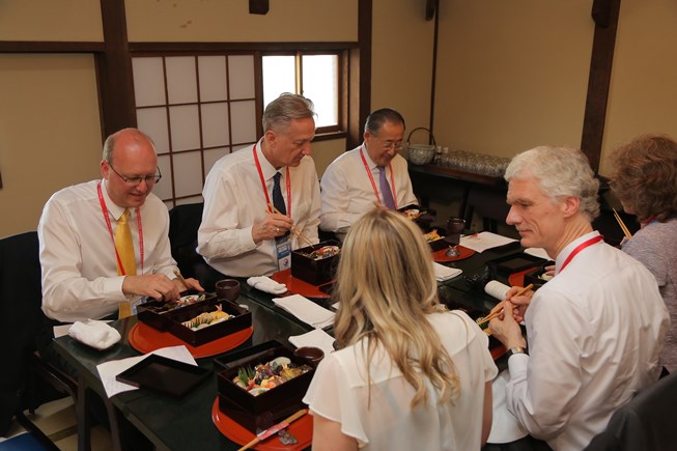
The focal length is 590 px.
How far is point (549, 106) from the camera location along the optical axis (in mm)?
4797

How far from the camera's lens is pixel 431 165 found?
204 inches

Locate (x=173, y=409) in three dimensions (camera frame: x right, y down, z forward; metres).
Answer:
(-0.44, 0.49, 1.58)

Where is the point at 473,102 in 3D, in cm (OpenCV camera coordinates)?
(123, -113, 537)

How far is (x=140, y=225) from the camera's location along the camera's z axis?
8.30 feet

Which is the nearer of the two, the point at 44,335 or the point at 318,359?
the point at 318,359

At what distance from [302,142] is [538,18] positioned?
9.46ft

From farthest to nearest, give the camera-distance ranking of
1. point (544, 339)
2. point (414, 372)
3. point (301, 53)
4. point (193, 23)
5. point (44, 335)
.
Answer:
point (301, 53) > point (193, 23) > point (44, 335) > point (544, 339) > point (414, 372)

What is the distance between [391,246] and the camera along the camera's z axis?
4.07 feet

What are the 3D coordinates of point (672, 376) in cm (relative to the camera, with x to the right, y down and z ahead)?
(83, 37, 146)

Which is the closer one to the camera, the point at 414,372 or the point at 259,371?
the point at 414,372

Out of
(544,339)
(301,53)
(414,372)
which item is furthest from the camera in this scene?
(301,53)

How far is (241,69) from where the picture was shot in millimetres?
4336

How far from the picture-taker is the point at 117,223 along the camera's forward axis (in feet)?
8.05

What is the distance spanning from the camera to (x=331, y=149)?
5027 mm

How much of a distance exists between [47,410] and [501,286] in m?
2.29

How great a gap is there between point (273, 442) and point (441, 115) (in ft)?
15.4

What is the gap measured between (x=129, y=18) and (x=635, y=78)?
3498 mm

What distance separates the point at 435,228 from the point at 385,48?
2.68 metres

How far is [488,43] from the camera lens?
16.9 ft

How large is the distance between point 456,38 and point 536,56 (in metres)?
0.86

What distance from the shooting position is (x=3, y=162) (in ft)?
11.0
